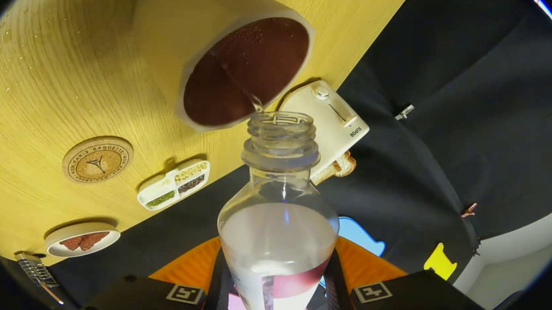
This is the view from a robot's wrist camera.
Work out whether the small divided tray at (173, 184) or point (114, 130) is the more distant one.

the small divided tray at (173, 184)

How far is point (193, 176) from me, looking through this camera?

about 15.4 inches

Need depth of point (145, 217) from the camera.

about 18.2 inches

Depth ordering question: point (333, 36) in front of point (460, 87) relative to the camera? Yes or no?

yes

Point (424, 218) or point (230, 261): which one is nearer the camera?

point (230, 261)

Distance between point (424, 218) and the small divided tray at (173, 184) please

about 41.2 inches

